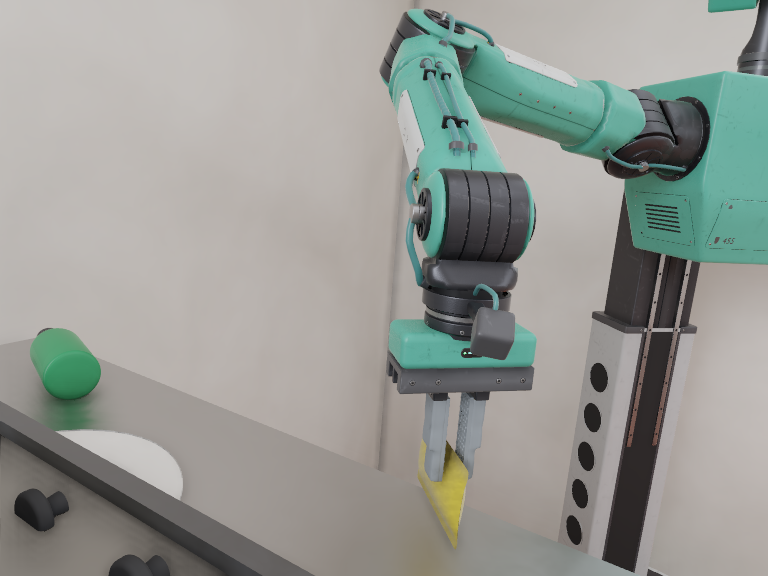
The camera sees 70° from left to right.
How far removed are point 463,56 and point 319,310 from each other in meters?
1.074

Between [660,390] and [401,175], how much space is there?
1083 mm

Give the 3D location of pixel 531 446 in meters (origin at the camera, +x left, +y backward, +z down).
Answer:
(-0.481, -1.790, 0.516)

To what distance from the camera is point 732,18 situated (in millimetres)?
1357

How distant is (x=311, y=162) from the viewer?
149.5cm

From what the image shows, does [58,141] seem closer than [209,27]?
Yes

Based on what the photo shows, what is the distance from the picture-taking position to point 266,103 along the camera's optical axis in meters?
1.319

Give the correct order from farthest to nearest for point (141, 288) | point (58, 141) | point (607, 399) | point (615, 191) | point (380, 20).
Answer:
point (380, 20)
point (615, 191)
point (607, 399)
point (141, 288)
point (58, 141)

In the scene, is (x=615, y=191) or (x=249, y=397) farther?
(x=615, y=191)

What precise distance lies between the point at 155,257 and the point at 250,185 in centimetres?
30.3

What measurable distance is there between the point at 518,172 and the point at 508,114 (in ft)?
3.185

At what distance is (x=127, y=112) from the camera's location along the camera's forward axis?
3.369ft

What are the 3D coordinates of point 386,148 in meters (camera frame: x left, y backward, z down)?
(-0.008, -1.800, -0.457)

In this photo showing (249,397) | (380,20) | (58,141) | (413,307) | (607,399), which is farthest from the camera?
(413,307)

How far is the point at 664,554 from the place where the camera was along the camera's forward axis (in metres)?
1.617

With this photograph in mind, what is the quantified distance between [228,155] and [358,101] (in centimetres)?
53.4

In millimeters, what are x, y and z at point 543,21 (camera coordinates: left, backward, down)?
(-462, -1591, -772)

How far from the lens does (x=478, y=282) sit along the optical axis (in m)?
0.411

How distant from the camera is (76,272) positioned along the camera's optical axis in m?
0.997

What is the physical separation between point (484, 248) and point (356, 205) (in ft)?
4.395

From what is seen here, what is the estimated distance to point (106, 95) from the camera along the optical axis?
0.988 metres

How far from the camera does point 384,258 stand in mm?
1908
